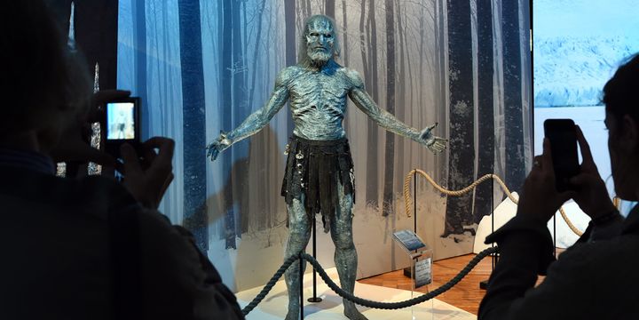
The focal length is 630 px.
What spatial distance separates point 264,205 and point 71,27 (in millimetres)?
2158

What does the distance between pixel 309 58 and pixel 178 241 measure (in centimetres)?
366

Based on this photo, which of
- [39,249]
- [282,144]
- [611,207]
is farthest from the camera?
[282,144]

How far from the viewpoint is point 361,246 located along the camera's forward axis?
238 inches

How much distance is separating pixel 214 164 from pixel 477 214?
3.11m

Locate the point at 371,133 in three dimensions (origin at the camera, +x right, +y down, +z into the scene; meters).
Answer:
(0.49, -0.25, 6.01)

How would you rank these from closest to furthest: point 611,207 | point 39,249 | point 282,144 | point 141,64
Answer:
1. point 39,249
2. point 611,207
3. point 141,64
4. point 282,144

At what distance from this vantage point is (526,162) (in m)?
6.84

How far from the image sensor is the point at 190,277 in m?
0.92

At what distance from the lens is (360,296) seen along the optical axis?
17.7ft

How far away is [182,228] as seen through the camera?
1.03m

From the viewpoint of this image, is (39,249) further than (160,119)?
No

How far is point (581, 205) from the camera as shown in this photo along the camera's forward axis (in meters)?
1.45

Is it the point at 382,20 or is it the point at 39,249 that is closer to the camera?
the point at 39,249

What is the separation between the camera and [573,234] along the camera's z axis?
6.54 metres

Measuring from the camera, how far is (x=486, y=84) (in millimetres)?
6645

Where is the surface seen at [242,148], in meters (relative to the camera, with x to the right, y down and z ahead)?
(-0.63, -0.10, 5.22)

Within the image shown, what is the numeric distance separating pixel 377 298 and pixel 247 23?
2.54 meters

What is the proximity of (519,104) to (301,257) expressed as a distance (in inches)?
171

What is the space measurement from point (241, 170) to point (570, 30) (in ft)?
11.5

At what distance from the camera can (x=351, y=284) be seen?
461 centimetres

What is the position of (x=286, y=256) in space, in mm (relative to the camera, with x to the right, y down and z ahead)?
(-239, 691, 4539)

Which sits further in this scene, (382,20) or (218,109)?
(382,20)
